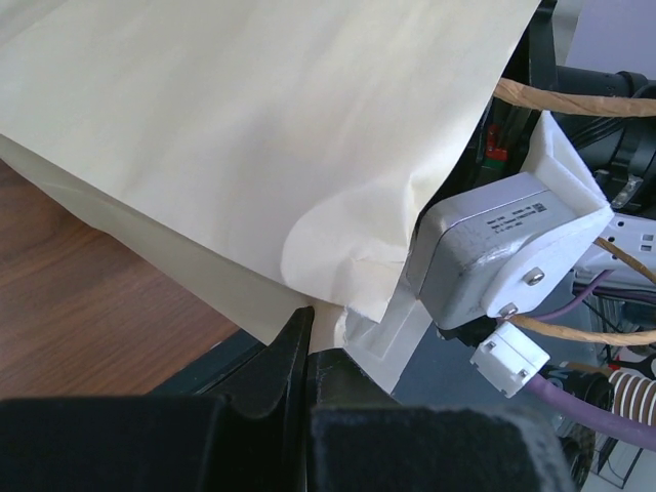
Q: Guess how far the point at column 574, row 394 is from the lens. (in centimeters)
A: approx. 64.7 centimeters
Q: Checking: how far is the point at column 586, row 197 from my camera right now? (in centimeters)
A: approx. 13.6 centimeters
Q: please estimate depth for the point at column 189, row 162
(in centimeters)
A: approx. 15.1 centimeters
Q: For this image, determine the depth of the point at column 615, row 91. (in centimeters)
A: approx. 17.2 centimeters
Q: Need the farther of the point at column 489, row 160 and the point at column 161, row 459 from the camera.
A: the point at column 489, row 160
